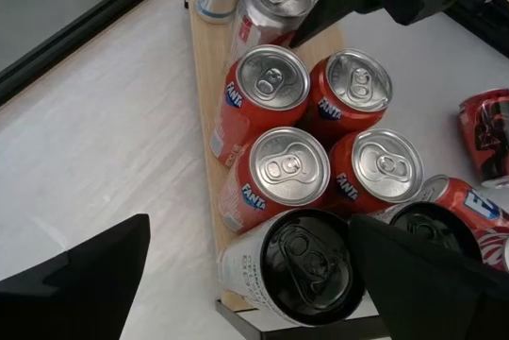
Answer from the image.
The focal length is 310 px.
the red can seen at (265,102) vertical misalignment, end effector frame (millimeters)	up by 29
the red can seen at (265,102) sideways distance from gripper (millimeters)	right by 22
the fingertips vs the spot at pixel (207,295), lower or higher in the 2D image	higher
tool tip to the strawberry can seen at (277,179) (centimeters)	8.9
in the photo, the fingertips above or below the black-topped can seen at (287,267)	above
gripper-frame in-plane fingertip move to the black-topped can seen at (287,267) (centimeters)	right by 2.3; down by 3.6
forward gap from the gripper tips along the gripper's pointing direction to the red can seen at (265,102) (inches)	4.6
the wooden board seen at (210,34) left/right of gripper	left
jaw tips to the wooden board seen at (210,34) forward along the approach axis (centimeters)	30.6
